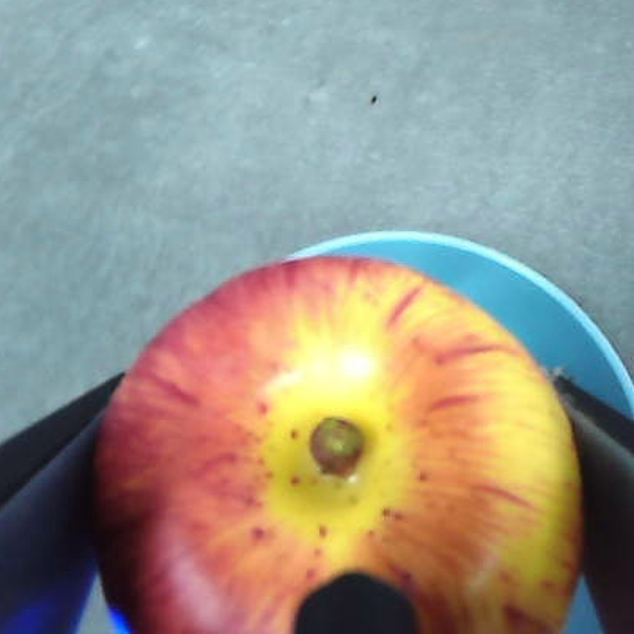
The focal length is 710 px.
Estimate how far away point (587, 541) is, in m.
0.109
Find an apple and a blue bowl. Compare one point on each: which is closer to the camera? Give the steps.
Apple: pixel (334, 417), depth ≈ 9.0 cm
Blue bowl: pixel (560, 335), depth ≈ 19.0 cm
Compare the depths: 9.0 < 19.0
Closer: apple
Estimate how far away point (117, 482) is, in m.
0.094
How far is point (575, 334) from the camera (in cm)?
18.5
